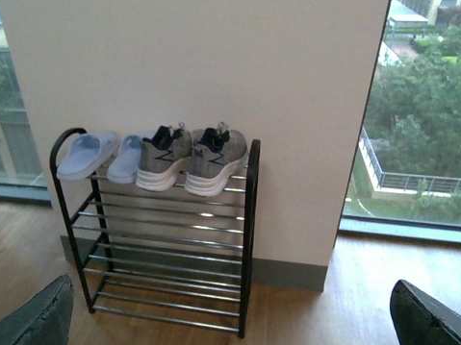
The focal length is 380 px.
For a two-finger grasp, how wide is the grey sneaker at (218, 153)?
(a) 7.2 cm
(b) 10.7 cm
b
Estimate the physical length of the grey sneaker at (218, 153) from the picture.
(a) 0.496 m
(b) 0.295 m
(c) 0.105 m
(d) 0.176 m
d
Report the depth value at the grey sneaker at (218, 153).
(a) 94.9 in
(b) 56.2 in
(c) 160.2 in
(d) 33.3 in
d
